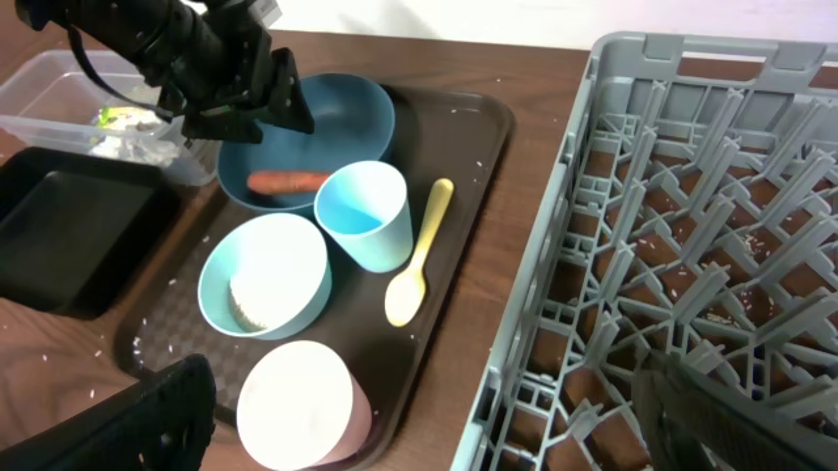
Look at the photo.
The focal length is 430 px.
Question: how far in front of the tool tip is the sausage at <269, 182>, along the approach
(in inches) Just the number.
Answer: 14.2

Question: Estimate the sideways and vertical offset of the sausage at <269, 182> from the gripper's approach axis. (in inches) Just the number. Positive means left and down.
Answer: [+6.2, +2.6]

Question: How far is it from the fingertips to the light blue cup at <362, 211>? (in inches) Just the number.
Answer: 12.0

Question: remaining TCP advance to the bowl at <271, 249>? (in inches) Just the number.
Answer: 11.5

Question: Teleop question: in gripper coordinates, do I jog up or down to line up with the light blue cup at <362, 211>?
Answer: down

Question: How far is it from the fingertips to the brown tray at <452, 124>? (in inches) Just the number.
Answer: 16.8

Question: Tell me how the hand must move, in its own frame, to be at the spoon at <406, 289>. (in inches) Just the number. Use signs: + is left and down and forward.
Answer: [+0.4, +5.2, +9.9]

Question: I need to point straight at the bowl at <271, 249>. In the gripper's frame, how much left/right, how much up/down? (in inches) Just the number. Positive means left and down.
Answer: [+5.5, +4.4]

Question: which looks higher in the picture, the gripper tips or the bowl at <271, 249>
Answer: the bowl at <271, 249>

